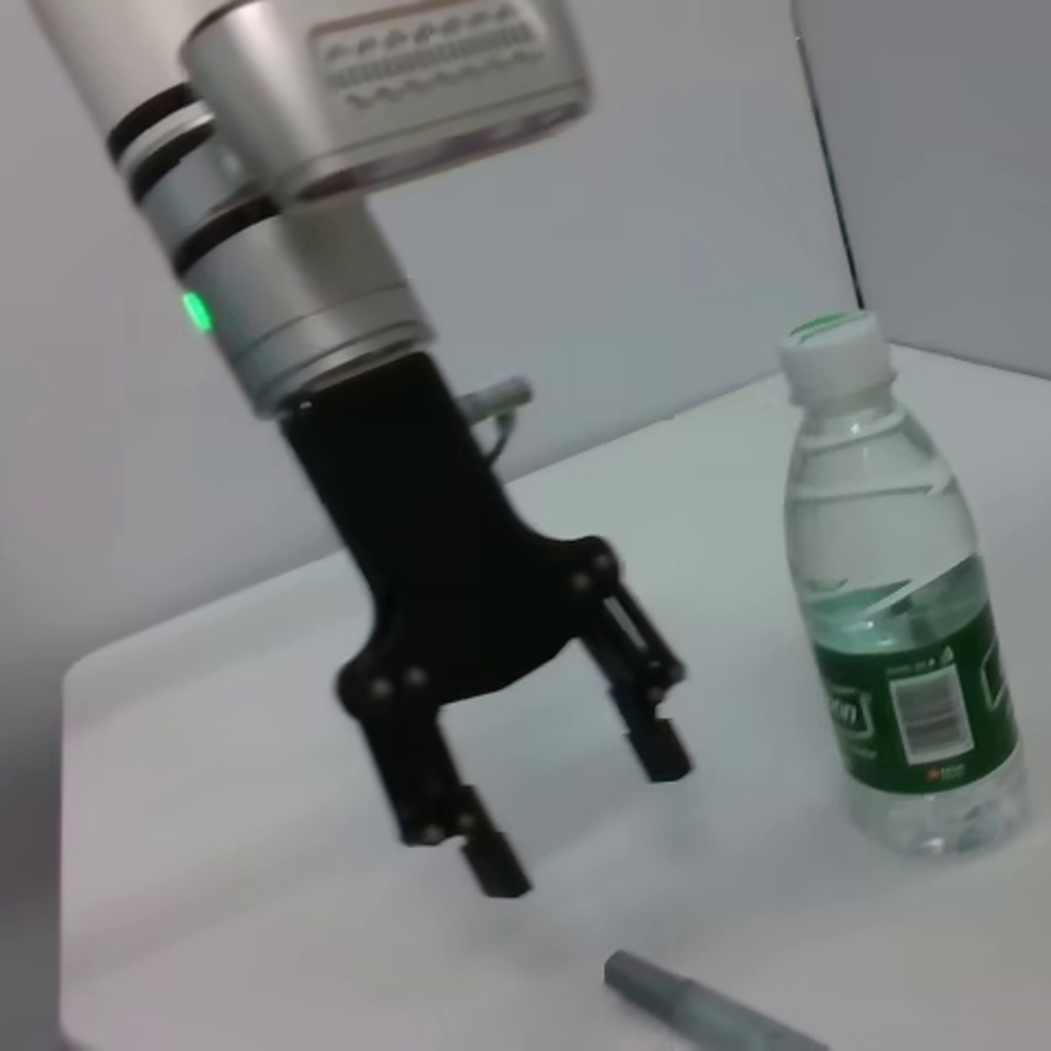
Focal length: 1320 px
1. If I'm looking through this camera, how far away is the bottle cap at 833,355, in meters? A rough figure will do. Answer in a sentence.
In this image, the depth of the bottle cap at 833,355 is roughly 0.38 m.
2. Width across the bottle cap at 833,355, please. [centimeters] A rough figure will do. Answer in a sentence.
The estimated width of the bottle cap at 833,355 is 3 cm.
